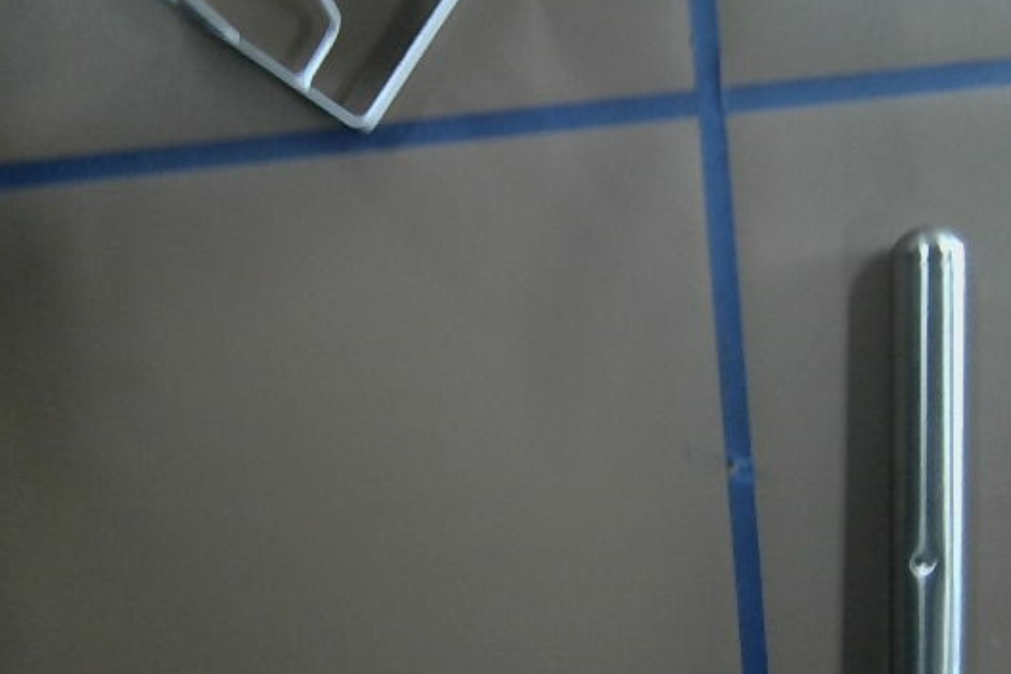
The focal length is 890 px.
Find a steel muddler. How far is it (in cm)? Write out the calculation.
Pixel: (925, 529)
Opposite edges: (895, 519), (967, 519)
Size in the image = 967 - 895 = 72 px
Physical size: about 2.6 cm
Depth = focal length * physical size / size in the image = 890 * 2.6 / 72 = 32.1 cm
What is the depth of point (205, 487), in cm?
32.3
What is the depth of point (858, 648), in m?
0.335
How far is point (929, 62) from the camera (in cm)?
31.1
